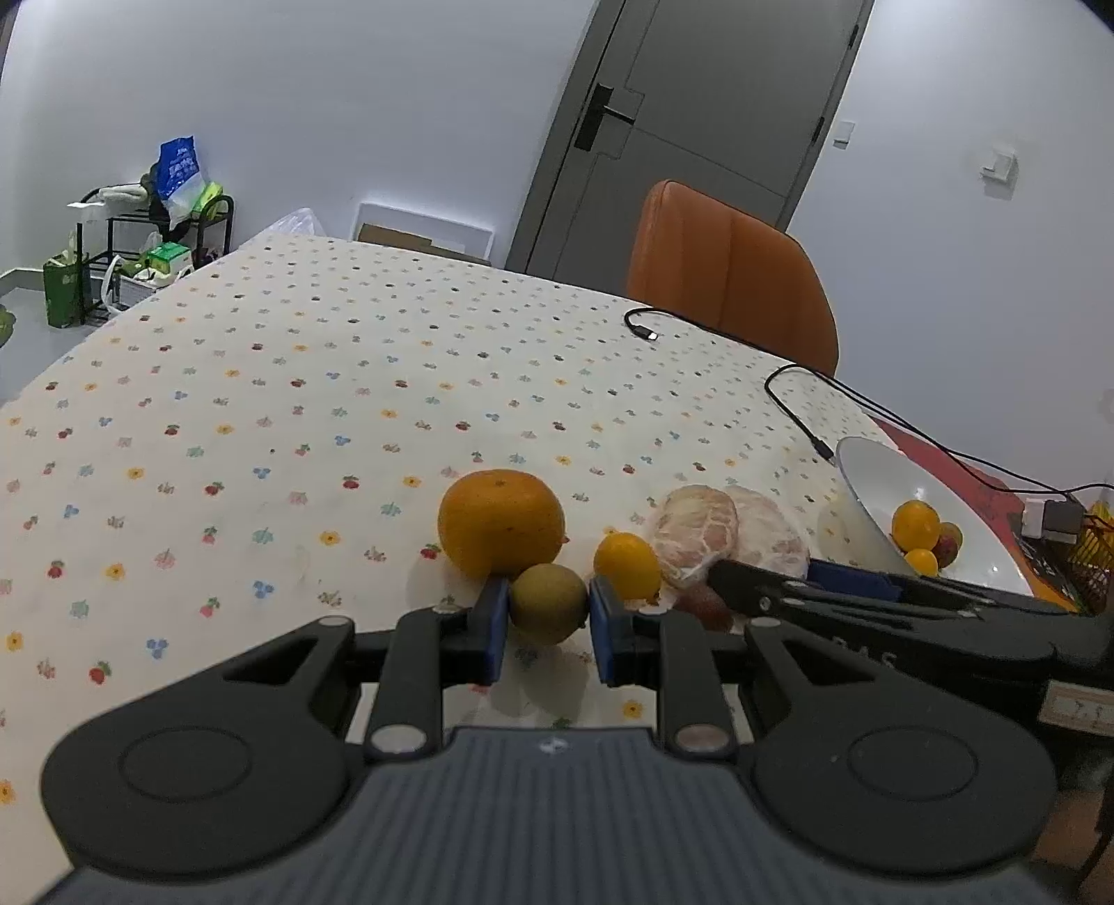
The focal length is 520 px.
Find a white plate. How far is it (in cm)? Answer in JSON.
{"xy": [879, 475], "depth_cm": 34.0}
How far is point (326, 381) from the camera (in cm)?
25.2
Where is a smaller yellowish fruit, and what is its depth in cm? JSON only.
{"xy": [624, 560], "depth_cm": 18.9}
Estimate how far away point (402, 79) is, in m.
1.24
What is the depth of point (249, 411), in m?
0.21
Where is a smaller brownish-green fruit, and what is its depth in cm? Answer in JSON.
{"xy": [547, 595], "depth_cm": 14.1}
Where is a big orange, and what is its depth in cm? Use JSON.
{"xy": [500, 523], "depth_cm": 16.6}
